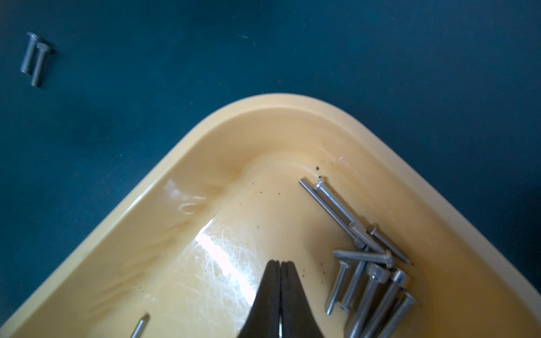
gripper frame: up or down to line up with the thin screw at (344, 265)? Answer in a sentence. To aim directly at the thin screw at (344, 265), the end effector must shift, in its own frame, down.
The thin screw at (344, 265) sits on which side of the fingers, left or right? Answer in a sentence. To reach the thin screw at (344, 265), the hand has to go right.
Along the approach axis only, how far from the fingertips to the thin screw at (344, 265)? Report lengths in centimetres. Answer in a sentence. Moving straight along its axis, the tool tip reaches the level of the thin screw at (344, 265) after 2.1 centimetres.
